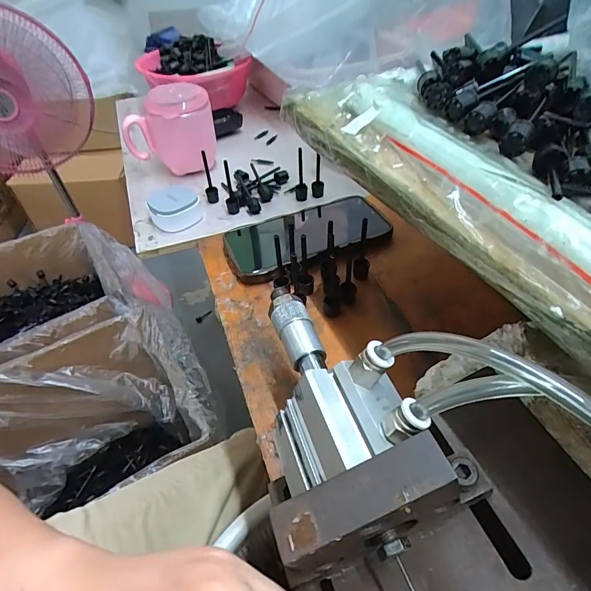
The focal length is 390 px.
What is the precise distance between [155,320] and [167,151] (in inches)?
12.72

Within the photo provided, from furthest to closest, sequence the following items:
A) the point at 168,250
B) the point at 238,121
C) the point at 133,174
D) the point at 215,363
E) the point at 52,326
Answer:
the point at 215,363, the point at 52,326, the point at 238,121, the point at 133,174, the point at 168,250

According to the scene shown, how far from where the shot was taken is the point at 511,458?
0.646 feet

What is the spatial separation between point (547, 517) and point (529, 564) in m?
0.02

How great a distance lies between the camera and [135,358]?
73.6 centimetres

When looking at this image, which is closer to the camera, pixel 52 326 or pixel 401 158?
pixel 401 158

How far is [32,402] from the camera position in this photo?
69.4 cm

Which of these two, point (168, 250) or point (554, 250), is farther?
point (168, 250)

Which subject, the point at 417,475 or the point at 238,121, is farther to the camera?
the point at 238,121

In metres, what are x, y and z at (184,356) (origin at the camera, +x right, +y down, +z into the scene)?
(-0.180, 0.099, 0.632)

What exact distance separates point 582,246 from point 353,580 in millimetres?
180

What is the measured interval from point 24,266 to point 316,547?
101.5 cm

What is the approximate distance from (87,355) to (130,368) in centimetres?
7.7

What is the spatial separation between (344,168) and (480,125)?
0.08 m

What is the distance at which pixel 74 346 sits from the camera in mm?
687

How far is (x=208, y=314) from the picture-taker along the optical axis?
1.27 m

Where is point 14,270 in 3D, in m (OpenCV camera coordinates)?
(-0.656, -0.059, 0.910)

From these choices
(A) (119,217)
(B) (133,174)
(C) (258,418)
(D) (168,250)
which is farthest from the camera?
(A) (119,217)

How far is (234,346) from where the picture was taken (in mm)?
322

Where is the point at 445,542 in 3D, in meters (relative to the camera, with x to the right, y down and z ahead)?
(0.071, 0.117, 0.184)

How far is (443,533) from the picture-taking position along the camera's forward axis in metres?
0.19

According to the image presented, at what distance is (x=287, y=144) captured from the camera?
1.818ft

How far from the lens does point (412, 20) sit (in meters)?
0.69
